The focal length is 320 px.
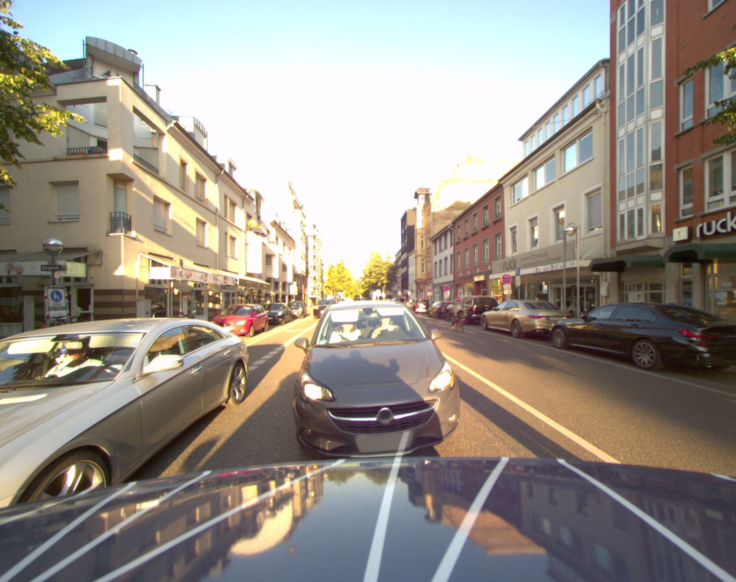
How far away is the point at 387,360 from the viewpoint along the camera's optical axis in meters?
3.49

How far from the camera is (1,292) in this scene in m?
15.8

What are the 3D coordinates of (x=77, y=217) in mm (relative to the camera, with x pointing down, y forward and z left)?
(-3033, 14477, 11918)

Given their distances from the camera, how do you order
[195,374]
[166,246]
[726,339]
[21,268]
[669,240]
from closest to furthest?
1. [195,374]
2. [726,339]
3. [669,240]
4. [21,268]
5. [166,246]

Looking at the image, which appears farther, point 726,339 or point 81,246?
point 81,246

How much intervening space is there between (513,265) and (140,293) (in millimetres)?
18983

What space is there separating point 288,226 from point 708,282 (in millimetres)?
45082

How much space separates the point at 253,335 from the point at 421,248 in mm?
36782

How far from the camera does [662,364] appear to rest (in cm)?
570

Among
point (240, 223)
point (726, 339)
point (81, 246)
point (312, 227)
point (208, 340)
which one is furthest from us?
point (312, 227)

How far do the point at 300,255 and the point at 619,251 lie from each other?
44.9m

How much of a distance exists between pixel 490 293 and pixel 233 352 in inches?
907

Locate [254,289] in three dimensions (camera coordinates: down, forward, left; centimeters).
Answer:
(-12, 3074, 1038)

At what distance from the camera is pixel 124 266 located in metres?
13.9

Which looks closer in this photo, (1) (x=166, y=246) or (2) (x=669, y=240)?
(2) (x=669, y=240)

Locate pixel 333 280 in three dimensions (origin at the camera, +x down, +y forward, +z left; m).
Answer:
(-1.67, 56.13, 5.73)

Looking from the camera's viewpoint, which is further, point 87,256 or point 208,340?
point 87,256

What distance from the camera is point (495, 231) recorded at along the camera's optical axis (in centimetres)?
2366

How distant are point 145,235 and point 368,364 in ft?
51.7

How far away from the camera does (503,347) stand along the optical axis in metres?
9.93

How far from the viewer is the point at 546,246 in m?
17.0

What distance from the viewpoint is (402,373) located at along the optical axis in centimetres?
314

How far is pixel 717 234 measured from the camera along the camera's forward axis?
8.33 meters
